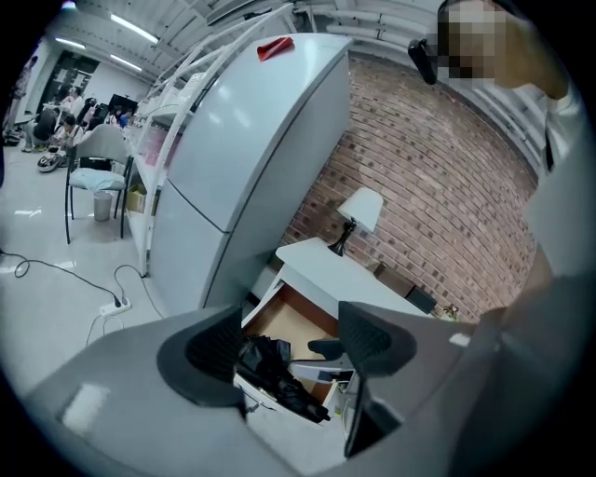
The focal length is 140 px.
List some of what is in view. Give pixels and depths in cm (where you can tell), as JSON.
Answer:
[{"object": "cabinet", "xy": [247, 121], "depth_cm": 34.3}, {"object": "brick wall", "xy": [446, 186]}]

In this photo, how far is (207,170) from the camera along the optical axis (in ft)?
1.31

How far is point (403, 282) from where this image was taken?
639mm

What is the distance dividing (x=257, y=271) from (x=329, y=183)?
746 mm

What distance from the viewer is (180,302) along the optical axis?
531mm

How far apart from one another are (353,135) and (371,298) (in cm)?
99.3

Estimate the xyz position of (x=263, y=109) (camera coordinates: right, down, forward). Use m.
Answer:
(-0.099, -0.378, 0.325)

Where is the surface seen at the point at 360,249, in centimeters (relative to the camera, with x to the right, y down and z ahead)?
(40.3, 7.6, 83.4)

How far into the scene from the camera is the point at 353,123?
0.79 m

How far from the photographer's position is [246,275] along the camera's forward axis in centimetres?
75.5

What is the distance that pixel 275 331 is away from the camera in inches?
16.13

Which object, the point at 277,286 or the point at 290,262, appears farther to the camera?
the point at 277,286

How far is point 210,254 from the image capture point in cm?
41.6

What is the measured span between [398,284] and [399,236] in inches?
11.67

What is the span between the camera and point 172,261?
0.51 meters

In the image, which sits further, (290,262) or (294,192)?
(294,192)

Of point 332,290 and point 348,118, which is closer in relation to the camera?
point 332,290

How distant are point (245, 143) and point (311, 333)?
0.66 m
